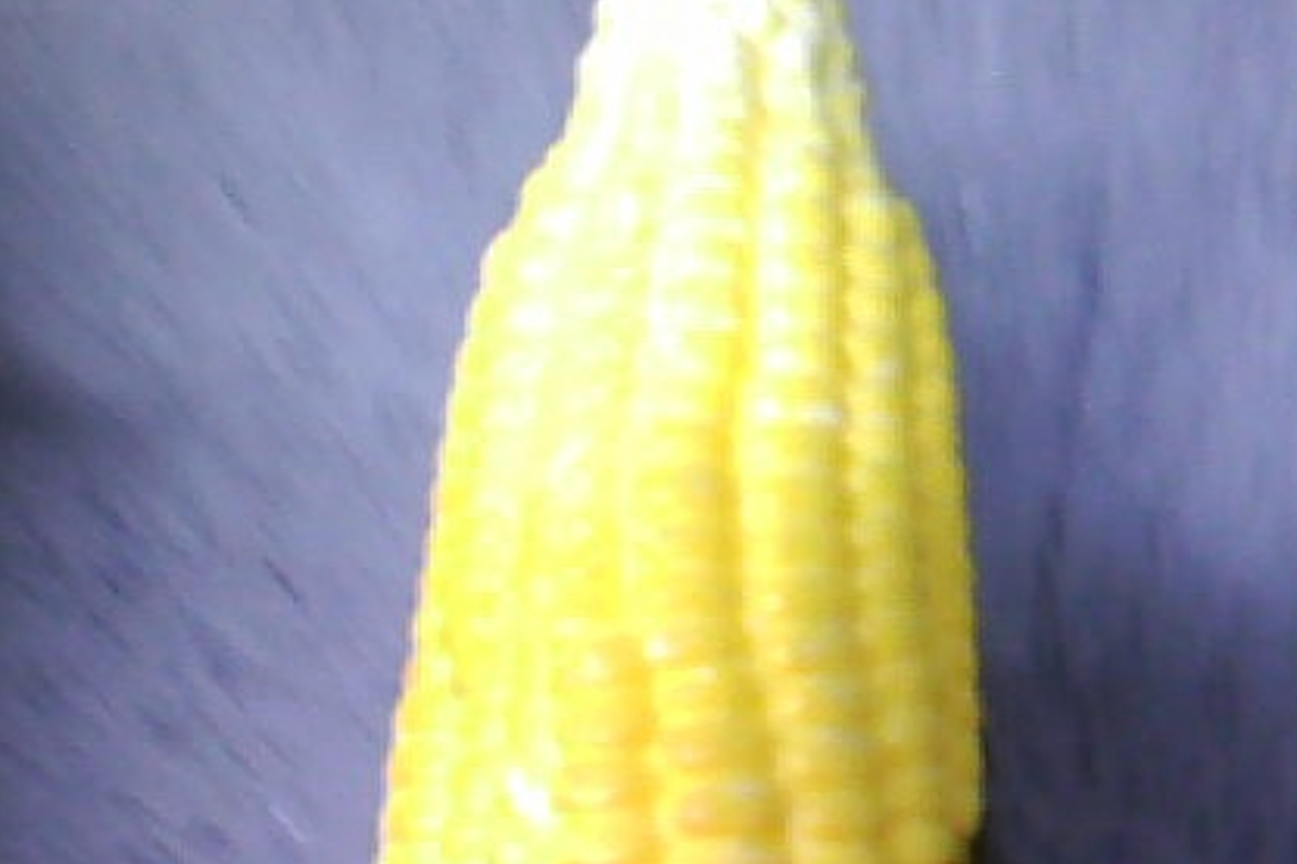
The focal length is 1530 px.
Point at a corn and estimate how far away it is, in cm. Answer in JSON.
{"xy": [687, 787], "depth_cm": 10.2}
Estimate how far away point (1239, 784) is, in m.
0.185
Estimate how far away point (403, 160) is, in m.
0.237
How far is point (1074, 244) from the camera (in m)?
0.209
